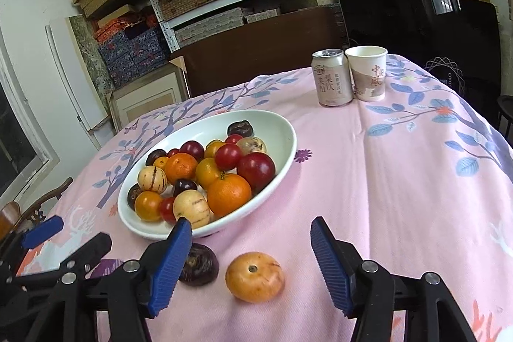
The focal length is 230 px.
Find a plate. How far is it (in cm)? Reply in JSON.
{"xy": [278, 134], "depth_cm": 30.5}
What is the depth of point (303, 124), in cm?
34.9
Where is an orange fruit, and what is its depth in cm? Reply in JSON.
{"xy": [228, 191], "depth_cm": 21.3}
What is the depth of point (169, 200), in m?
0.241
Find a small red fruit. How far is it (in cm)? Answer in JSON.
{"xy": [228, 154], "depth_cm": 24.7}
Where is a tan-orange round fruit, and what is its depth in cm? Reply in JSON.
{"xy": [253, 276], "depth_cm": 15.1}
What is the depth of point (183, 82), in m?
1.150
